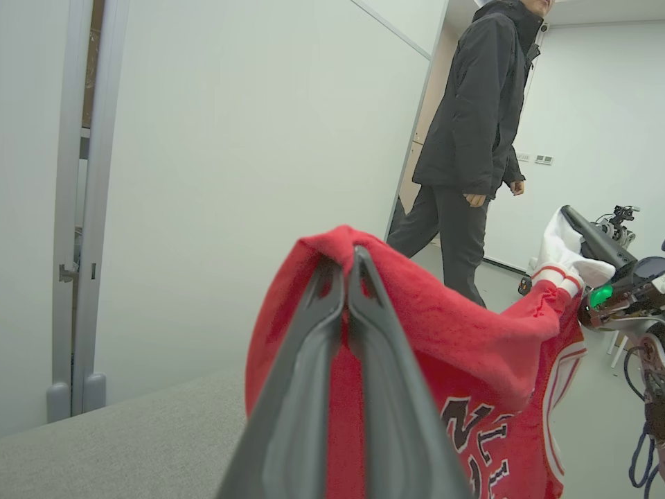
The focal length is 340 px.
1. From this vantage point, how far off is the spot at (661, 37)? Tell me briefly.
Looks like 309.5 cm.
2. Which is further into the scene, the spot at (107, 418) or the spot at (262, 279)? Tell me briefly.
The farther one is the spot at (262, 279).
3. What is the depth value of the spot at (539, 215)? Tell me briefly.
It's about 399.2 cm away.
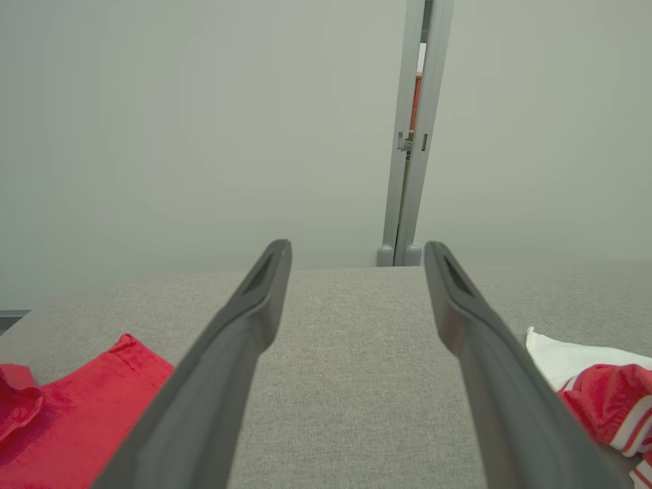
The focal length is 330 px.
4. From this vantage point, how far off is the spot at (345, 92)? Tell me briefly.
Looks like 61.0 cm.
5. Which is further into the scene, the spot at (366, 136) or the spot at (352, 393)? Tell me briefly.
The farther one is the spot at (366, 136).
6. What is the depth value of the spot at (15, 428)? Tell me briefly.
It's about 24.9 cm away.
